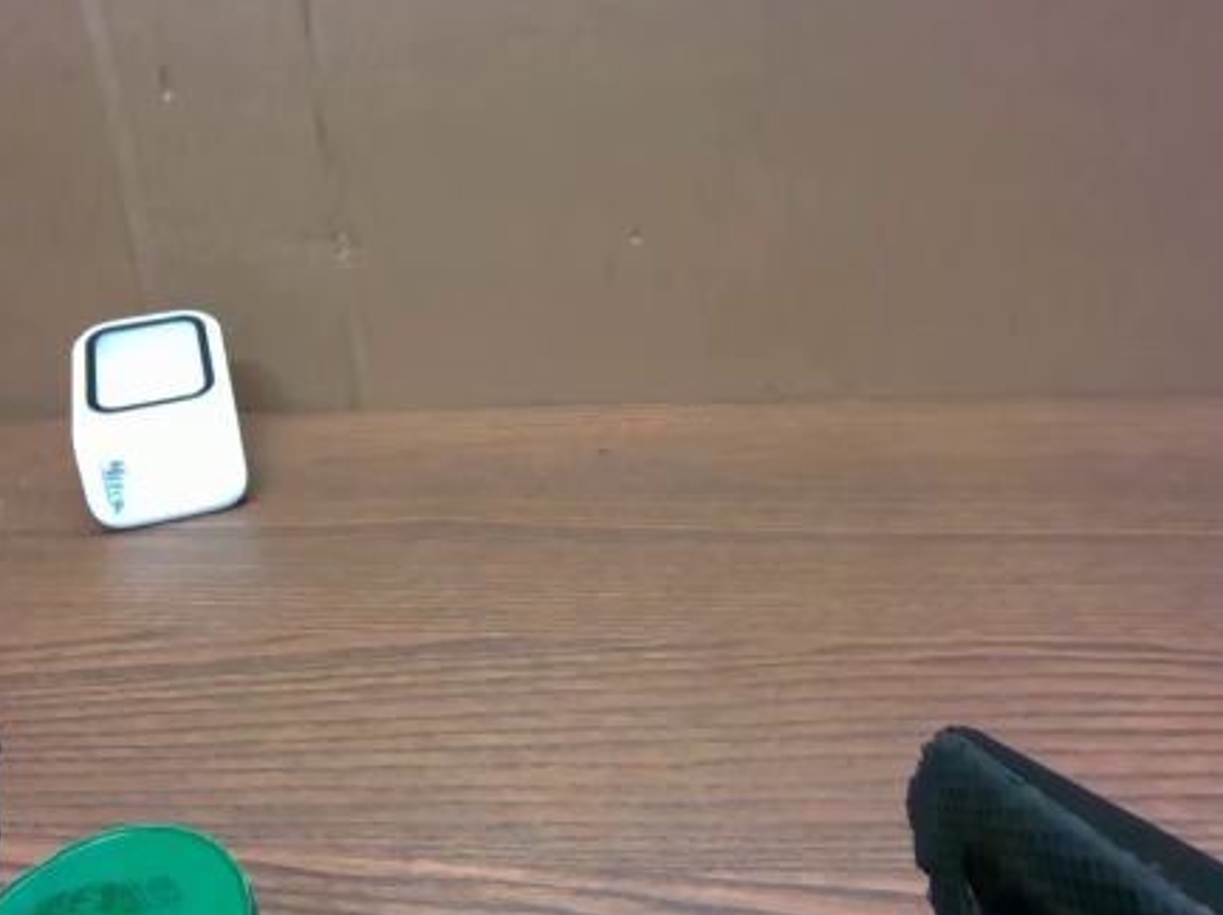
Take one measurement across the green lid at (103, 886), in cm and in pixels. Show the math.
Real size ≈ 5.6 cm
Edge pixels: (9, 886), (247, 886)
Size in the image = 247 - 9 = 238 px
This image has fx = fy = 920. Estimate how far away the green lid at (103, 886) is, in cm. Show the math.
Depth = focal length * real size / size in the image = 920 * 5.6 / 238 = 21.6 cm
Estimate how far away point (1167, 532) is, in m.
0.446
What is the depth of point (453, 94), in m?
0.557
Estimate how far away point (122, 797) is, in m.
0.341
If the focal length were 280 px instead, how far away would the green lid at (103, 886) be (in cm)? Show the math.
Depth = focal length * real size / size in the image = 280 * 5.6 / 238 = 6.6 cm
